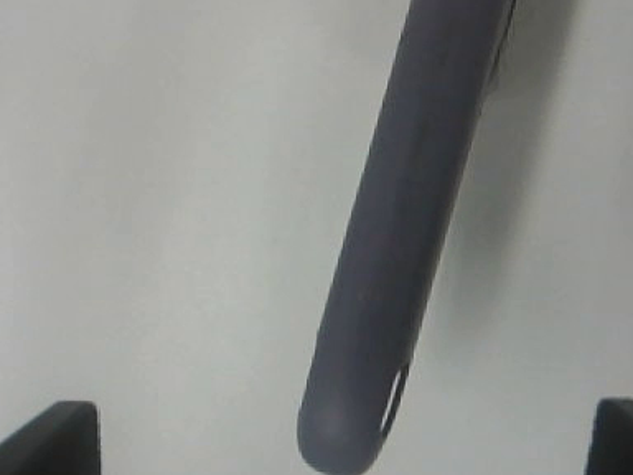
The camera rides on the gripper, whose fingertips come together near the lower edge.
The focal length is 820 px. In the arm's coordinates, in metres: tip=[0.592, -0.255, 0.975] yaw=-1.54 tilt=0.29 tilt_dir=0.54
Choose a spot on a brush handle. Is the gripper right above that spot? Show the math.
Brush handle: pixel (419, 193)
Going straight down, the gripper lands at: (389, 315)
Offset right in the picture ≈ 0.007 m
Offset up in the picture ≈ 0.034 m
Picture right, in the arm's axes = (cos(yaw), sin(yaw)) = (cos(-1.54), sin(-1.54)) = (0.031, -1.000)
Picture up, in the arm's axes = (-sin(yaw), cos(yaw)) = (1.000, 0.031)
Move = offset right × picture right + offset up × picture up = 0.007 × (0.031, -1.000) + 0.034 × (1.000, 0.031) = (0.034, -0.006) m
Goal = tip + move = (0.592, -0.255) + (0.034, -0.006) = (0.626, -0.261) m
Length of the move = √(0.034² + (-0.006)²) = 0.035 m
Lined up (within 0.02 m)? 0.035 ≥ 0.02, so no
